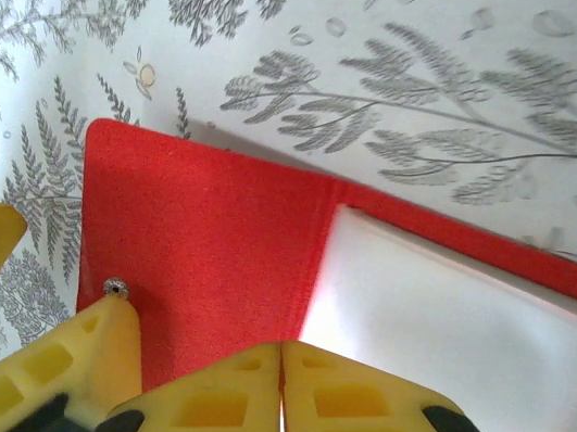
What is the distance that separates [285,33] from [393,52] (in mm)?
32

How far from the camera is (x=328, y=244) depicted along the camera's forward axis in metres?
0.114

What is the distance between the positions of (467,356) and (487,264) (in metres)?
0.024

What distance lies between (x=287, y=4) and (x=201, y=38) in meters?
0.032

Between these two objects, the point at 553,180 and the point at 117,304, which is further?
the point at 117,304

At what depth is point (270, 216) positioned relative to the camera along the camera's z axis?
0.120 meters

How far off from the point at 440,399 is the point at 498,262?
4.1 cm

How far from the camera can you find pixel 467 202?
0.323 ft

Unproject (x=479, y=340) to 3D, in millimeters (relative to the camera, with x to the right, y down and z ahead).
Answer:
(45, 29, 101)

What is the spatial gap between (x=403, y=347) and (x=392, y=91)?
64mm

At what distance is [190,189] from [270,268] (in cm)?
3.4

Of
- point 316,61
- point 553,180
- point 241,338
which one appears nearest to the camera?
point 553,180

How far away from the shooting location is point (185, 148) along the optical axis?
4.88 inches

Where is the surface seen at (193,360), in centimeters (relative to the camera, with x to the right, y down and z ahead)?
(-3.2, 4.8, 14.2)

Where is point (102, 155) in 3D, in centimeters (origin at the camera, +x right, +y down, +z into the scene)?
(-6.0, -2.0, 13.5)

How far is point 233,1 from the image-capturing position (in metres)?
0.122

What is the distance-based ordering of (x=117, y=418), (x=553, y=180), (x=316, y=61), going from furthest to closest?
1. (x=316, y=61)
2. (x=553, y=180)
3. (x=117, y=418)

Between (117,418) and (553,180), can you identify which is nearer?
(117,418)

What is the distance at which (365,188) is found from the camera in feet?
0.358

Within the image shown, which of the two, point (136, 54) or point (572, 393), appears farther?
point (136, 54)

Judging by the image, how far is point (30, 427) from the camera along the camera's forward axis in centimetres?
9.1

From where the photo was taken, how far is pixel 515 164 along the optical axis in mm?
92

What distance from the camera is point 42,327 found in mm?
215
